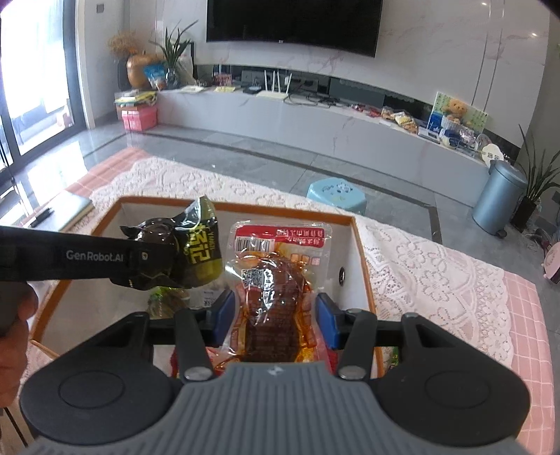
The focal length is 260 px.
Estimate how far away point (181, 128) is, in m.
1.842
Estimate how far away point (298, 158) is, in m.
1.538
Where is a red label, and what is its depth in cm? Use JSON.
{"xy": [296, 236], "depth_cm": 15.9}
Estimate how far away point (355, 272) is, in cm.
25.9
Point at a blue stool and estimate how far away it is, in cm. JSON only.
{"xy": [336, 193], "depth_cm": 101.1}
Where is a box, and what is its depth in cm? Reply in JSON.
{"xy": [291, 210], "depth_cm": 28.4}
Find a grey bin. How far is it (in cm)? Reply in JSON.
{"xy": [497, 200], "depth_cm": 106.9}
